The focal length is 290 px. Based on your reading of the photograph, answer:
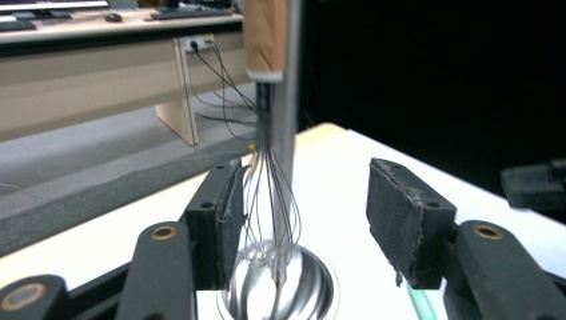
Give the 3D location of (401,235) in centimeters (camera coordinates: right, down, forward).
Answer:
(3.3, 2.1, 8.2)

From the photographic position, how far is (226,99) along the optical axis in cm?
229.1

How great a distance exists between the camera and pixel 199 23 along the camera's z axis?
1.110 metres

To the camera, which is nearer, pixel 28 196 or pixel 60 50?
pixel 60 50

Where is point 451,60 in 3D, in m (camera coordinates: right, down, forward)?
(0.620, -0.366, 1.055)

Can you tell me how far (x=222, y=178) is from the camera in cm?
8.8

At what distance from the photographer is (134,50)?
143.5 centimetres

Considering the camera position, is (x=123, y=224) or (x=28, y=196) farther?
(x=28, y=196)

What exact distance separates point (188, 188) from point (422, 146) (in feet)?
3.483

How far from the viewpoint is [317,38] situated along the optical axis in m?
1.477

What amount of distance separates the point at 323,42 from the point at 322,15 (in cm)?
12.2

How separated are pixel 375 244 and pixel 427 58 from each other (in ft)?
3.190

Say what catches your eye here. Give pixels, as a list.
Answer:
- whisk wires [270,200]

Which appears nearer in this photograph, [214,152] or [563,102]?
[563,102]

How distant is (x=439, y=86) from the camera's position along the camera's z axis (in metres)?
1.116

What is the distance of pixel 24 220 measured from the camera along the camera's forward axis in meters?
1.313

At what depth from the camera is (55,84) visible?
128.2 cm

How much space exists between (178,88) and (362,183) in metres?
1.455
